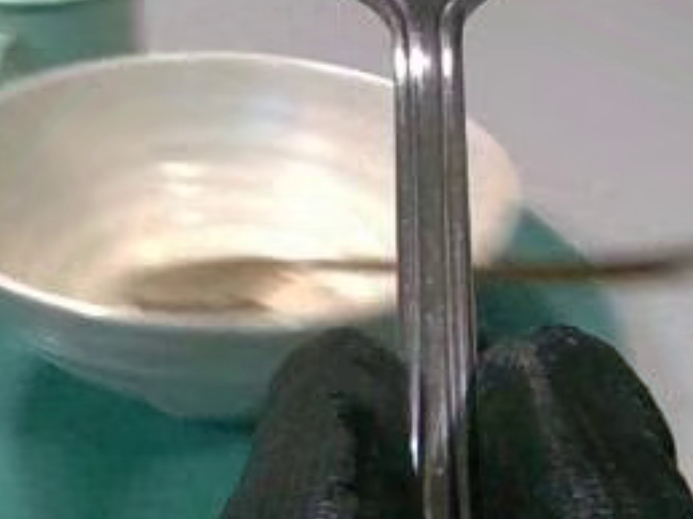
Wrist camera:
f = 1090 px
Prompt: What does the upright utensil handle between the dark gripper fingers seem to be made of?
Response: Shiny metal

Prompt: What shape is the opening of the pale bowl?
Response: Round

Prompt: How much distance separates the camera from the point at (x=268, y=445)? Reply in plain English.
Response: From where the picture was taken, the point at (x=268, y=445) is about 3.0 inches away.

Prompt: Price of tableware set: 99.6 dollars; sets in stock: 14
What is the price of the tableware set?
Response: 99.6 dollars

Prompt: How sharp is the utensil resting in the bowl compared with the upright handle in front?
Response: The utensil in the bowl is blurry, while the upright handle looks sharper.

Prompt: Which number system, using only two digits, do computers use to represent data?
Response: Binary

